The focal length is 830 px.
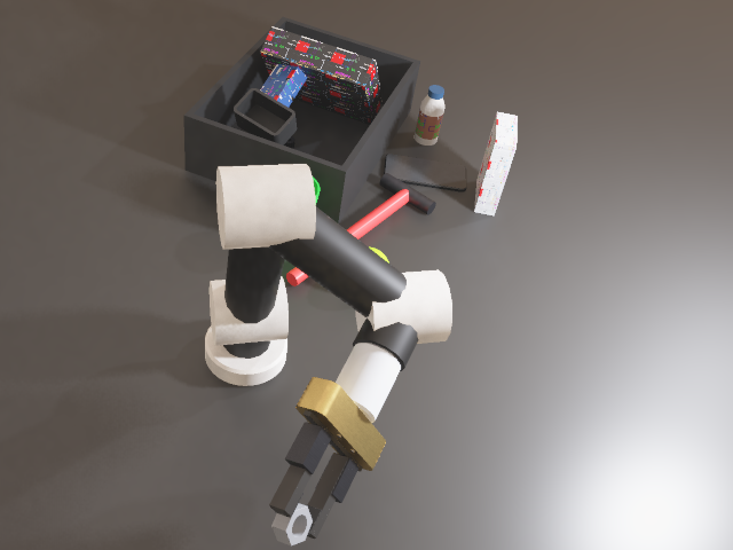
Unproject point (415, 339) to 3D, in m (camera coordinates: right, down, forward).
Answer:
(0.059, 0.078, 1.003)

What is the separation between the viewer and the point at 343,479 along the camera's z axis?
950 mm

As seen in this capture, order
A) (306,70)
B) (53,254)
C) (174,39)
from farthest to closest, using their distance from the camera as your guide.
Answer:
(174,39)
(306,70)
(53,254)

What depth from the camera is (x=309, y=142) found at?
1.611m

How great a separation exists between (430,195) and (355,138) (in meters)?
0.205

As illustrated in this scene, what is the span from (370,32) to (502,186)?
65.1cm

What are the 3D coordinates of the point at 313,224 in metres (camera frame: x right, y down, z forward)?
(-0.058, -0.056, 0.913)

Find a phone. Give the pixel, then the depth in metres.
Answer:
(426,172), 1.587 metres

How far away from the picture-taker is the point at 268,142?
4.600ft

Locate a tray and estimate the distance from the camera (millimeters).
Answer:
[265, 117], 1487 millimeters

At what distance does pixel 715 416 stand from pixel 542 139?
69.6cm

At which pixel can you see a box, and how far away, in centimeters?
(328, 75), 152.7 centimeters

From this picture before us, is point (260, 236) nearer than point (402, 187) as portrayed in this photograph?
Yes

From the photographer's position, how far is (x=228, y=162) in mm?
1456

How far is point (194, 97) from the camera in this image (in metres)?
1.666

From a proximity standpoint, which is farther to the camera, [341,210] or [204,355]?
[341,210]

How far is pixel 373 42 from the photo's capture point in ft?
6.264

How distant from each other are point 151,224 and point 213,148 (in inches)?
6.74

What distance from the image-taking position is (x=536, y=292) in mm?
1411

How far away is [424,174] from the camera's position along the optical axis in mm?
1581

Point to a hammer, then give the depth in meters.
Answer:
(380,213), 1.462 meters
